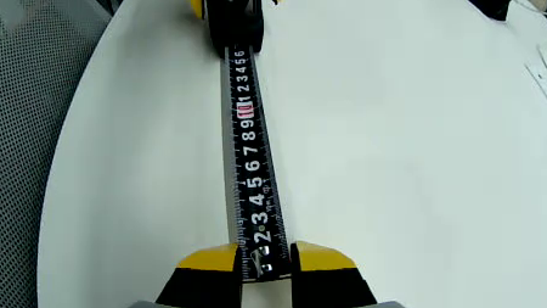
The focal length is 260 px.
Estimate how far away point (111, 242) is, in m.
0.127
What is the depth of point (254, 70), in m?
0.189
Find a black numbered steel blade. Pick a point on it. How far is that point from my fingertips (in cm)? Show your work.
Where the fingertips would meet: at (267, 241), depth ≈ 12.5 cm
Black numbered steel blade: at (264, 247), depth ≈ 11.8 cm
Ahead = object depth - fingertip depth = 11.8 - 12.5 = -0.7 cm
Right of the fingertips ≈ -0.2 cm
Down from the fingertips ≈ 0.0 cm
Total distance = √(ahead² + right² + down²) = √((-0.7)² + (-0.2)² + 0.0²) = 0.7 cm
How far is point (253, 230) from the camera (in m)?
0.124
